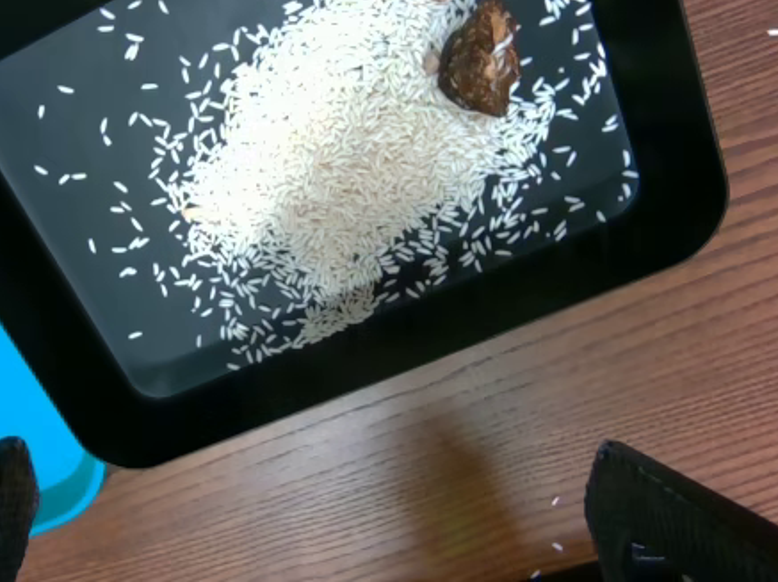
How much is the width of the small brown food scrap at (481,56)? Roughly is fine. Tell me briefly.
Answer:
3 cm or so.
What is the distance between the camera and the small brown food scrap at (481,56)? Roughly is fine. Answer in a sentence.
Answer:
It's roughly 21 cm from the lens.
Give me the depth of the black tray at (145,415). Roughly is fine. Answer in a sentence.
Answer:
It's roughly 27 cm from the lens.
